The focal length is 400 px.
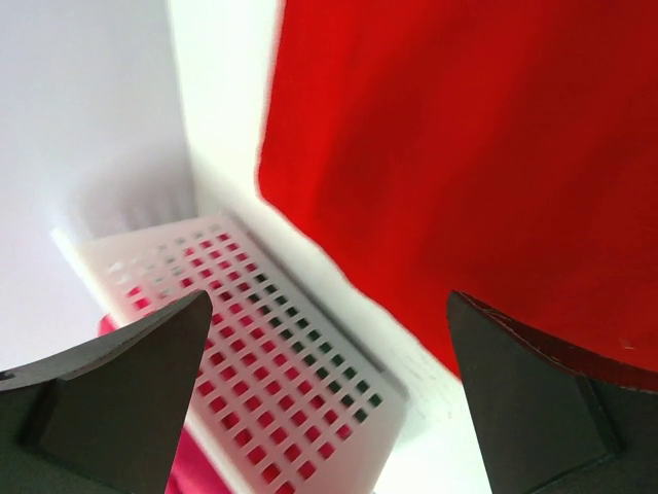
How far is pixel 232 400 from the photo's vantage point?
203mm

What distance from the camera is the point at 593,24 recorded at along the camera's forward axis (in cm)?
8.6

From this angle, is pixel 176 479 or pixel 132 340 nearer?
pixel 132 340

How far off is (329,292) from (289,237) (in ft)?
0.141

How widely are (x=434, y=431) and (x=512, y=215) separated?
0.567 feet

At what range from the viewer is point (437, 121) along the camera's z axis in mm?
126

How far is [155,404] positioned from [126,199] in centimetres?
23.1

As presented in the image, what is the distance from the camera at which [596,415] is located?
0.065 metres

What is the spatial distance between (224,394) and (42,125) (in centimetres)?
17.2

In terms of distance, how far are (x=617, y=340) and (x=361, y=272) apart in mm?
113

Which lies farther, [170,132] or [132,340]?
[170,132]

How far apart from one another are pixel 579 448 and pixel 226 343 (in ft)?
0.610

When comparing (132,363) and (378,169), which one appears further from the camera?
(378,169)

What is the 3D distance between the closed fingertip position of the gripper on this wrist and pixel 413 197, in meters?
0.050

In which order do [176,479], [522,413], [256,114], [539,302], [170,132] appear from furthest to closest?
[170,132]
[256,114]
[176,479]
[539,302]
[522,413]

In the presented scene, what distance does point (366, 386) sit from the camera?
234 millimetres

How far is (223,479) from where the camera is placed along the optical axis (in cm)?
17.8

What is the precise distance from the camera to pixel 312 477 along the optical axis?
190mm

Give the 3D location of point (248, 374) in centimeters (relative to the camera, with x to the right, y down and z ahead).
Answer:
(-4.3, 6.6, 21.6)

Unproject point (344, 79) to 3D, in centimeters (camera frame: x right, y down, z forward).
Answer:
(0.6, -6.3, 14.6)

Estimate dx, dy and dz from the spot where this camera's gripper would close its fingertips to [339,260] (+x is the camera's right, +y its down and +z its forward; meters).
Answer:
(0.007, -0.012, 0.067)

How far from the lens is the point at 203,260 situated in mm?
260

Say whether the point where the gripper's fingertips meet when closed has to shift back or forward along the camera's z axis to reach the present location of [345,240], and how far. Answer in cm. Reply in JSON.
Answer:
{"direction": "forward", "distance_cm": 5.2}

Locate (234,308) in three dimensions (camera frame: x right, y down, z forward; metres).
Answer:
(-0.057, 0.034, 0.242)

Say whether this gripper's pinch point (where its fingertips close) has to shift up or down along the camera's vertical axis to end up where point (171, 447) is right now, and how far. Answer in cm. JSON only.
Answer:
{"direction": "down", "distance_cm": 3.9}

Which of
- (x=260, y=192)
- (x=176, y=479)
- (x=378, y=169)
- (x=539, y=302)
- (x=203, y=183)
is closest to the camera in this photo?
(x=539, y=302)

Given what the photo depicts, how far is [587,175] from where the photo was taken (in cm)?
10.2
